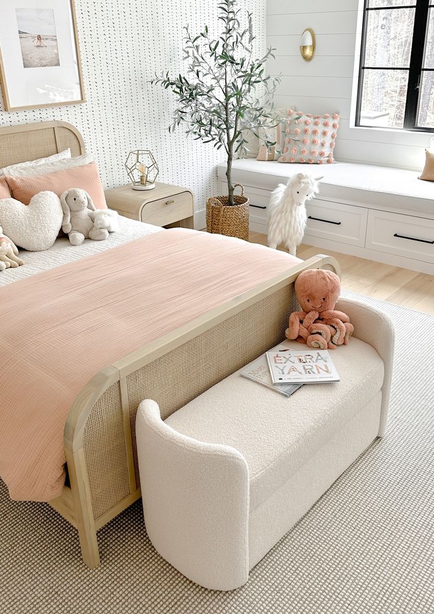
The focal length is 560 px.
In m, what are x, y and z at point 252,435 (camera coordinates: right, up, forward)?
(0.11, -0.40, 1.74)

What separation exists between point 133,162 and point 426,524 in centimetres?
296

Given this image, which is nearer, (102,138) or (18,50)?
(18,50)

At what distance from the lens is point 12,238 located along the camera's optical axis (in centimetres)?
273

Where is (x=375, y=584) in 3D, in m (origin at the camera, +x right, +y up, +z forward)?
(0.48, -0.85, 1.72)

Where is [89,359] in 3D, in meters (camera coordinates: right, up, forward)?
(-0.40, -0.16, 1.77)

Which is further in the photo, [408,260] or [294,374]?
[408,260]

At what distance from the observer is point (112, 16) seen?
3.47 meters

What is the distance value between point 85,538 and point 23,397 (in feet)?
1.53

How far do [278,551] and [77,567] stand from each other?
645mm

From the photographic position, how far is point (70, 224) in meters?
2.92

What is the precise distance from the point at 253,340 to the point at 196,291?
298 mm

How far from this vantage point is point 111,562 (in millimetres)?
1798

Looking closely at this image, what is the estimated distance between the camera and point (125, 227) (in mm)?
3107

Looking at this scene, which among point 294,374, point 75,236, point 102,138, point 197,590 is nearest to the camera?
point 197,590

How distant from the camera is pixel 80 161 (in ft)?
10.5

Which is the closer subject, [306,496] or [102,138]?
[306,496]

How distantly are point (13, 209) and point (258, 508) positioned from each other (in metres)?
1.87

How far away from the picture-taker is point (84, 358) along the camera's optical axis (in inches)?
70.0

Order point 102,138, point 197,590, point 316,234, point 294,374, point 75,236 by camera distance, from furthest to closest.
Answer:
1. point 316,234
2. point 102,138
3. point 75,236
4. point 294,374
5. point 197,590

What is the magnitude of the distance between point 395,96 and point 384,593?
3.73 metres

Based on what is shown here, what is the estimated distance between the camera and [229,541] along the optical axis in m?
1.55

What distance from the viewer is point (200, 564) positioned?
1.64 meters
